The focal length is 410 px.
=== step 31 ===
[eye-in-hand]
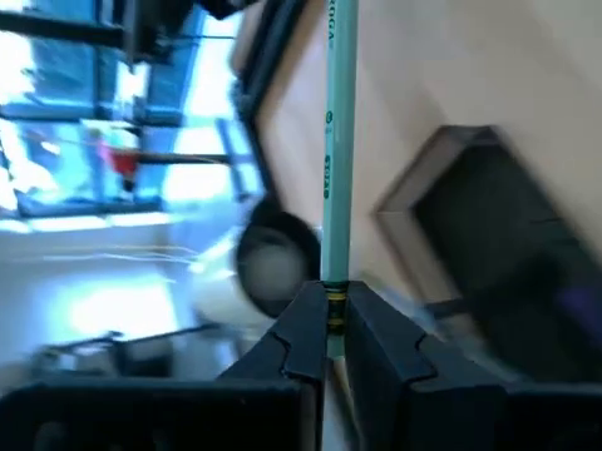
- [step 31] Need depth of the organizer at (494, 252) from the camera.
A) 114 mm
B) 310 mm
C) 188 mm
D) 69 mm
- B
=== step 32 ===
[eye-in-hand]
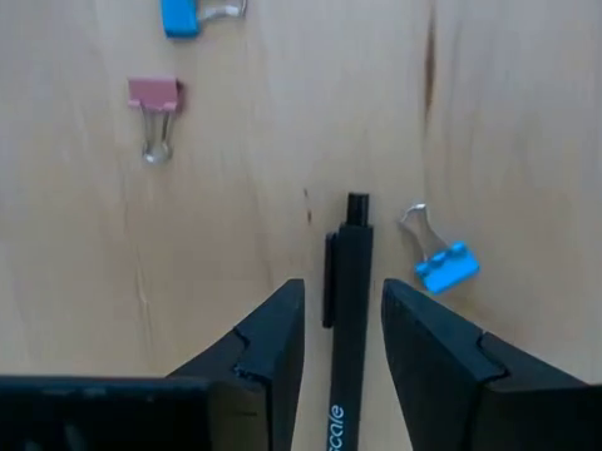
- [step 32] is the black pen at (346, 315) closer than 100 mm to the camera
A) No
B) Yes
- A
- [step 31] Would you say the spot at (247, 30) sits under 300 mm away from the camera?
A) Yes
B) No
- B
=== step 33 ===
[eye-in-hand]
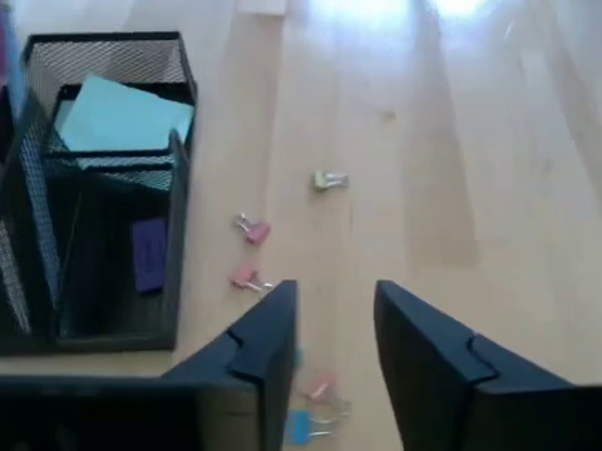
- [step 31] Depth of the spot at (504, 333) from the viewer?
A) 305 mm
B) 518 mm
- A
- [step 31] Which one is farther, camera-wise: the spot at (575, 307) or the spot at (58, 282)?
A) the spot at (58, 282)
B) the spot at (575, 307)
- A
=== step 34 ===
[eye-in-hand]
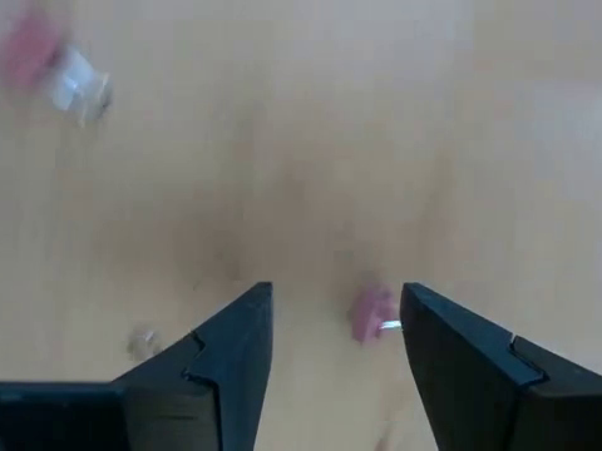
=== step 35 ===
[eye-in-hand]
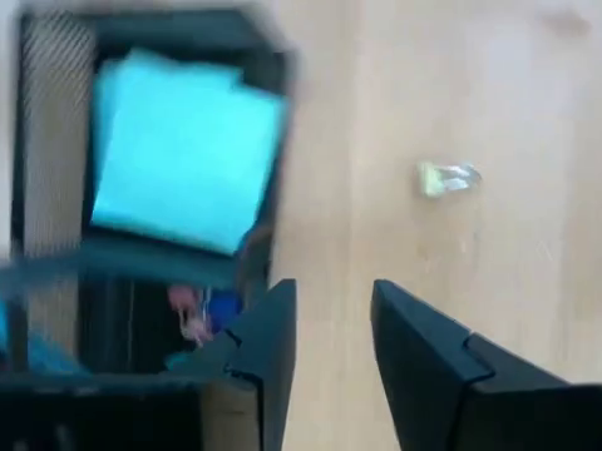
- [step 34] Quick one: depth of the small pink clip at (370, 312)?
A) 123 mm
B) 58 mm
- A
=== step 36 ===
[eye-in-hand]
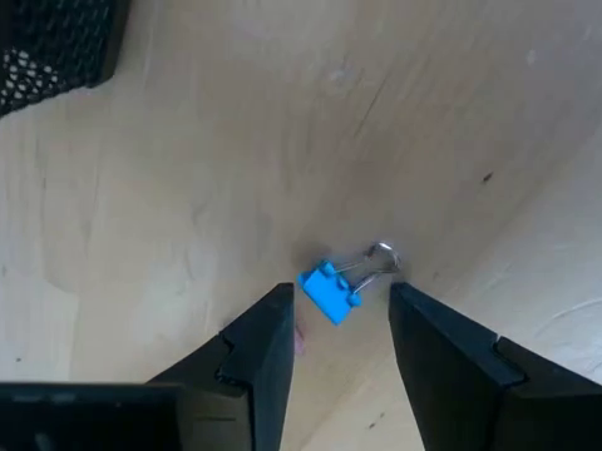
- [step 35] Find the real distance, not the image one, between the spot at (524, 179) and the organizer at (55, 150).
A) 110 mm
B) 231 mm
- B
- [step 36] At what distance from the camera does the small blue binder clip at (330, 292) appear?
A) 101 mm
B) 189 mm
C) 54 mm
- A
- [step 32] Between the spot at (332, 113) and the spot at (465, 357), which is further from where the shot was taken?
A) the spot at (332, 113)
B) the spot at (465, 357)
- A
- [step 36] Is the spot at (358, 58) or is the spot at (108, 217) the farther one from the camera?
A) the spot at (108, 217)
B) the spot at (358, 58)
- A
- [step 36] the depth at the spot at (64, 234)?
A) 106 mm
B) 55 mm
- A
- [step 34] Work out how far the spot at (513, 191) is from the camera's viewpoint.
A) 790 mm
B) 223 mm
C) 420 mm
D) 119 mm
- D
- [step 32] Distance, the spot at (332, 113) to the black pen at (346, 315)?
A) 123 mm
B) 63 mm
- B
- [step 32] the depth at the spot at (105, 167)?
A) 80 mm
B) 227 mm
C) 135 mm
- C
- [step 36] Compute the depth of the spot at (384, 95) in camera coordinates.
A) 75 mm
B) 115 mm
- A
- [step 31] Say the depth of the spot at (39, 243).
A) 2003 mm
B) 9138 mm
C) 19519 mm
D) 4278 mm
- D
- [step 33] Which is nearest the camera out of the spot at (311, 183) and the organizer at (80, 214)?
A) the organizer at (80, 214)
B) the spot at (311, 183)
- A
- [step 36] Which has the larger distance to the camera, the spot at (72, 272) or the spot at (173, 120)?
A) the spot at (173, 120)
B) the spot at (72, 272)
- B
